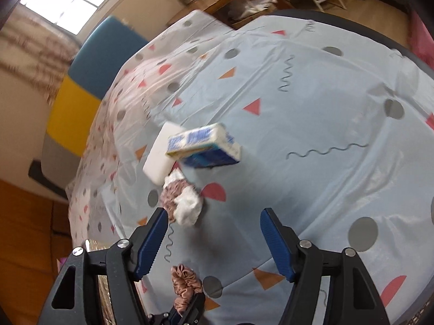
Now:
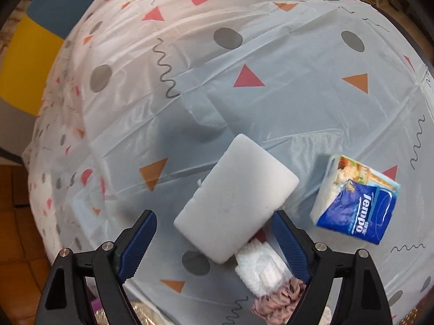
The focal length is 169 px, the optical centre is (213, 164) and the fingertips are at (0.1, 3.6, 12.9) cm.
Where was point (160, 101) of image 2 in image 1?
[144, 121]
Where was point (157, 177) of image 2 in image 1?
[142, 154]
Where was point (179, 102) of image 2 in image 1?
[151, 119]
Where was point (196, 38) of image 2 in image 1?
[159, 91]
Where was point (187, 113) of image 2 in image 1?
[154, 123]
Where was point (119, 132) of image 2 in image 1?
[127, 137]
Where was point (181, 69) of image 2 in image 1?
[153, 106]
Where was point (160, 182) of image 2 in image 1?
[143, 156]
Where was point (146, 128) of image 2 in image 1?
[139, 133]
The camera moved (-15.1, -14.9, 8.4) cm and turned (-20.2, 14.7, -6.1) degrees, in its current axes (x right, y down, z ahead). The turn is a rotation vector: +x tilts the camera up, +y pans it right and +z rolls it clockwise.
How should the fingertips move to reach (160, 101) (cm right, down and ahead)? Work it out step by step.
Same point in image 1: (144, 121)
Lens distortion: too large to triangulate
Depth by eye ≈ 14.1 cm
Right of the camera ≈ -4.9 cm
Down from the camera ≈ -5.8 cm
Offset = (right, down, depth) - fingertips = (-4.9, -5.8, 14.1) - (0.1, 3.6, 12.9) = (-5.0, -9.4, 1.2) cm
If I closed now, would that point be between the fingertips? no
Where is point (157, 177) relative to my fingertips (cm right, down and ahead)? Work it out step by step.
Same point in image 1: (142, 154)
Lens distortion: small
With the camera's turn undone = (142, 154) rotated by (20.2, -14.7, 6.1) degrees = (77, 69)
Parallax in y = 69 - 177 = -108 px
Pixels from centre = 69 - 164 = -95 px
Depth = (focal length * move down - pixels from centre * move ahead) / parallax = (169 * (-14.9) - (-95) * 8.4) / (-108) = (-2518.1 - (-798)) / (-108) = -1720.1 / (-108) = 15.9 cm
Right of the camera ≈ -5.5 cm
Down from the camera ≈ 1.3 cm
Offset = (right, down, depth) - fingertips = (-5.5, 1.3, 15.9) - (0.1, 3.6, 12.9) = (-5.6, -2.3, 3.0) cm
If I closed now, would that point be between the fingertips? no
